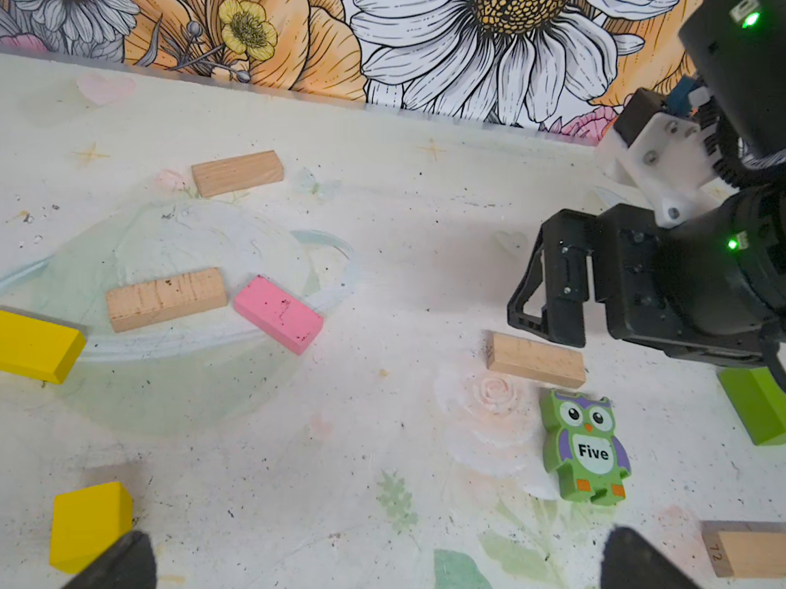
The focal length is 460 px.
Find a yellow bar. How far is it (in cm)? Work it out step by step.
Location: (18, 342)
Edges: (11, 372), (26, 316)
Span in the image = √((26 - 11)² + (372 - 316)²) = 58 px
Real span ≈ 3.4 cm
Distance = focal length · real span / span in the image = 460 · 3.4 / 58 = 27.0 cm
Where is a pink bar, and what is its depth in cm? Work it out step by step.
Location: (278, 313)
Edges: (242, 288), (314, 339)
Span in the image = √((314 - 242)² + (339 - 288)²) = 88 px
Real span ≈ 6.3 cm
Distance = focal length · real span / span in the image = 460 · 6.3 / 88 = 32.9 cm
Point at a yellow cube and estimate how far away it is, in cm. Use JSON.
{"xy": [89, 523], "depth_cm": 22.4}
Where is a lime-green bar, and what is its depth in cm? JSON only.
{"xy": [762, 406], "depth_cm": 36.6}
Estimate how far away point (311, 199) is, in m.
0.424
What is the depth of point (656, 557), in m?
0.082
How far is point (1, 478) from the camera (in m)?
0.253
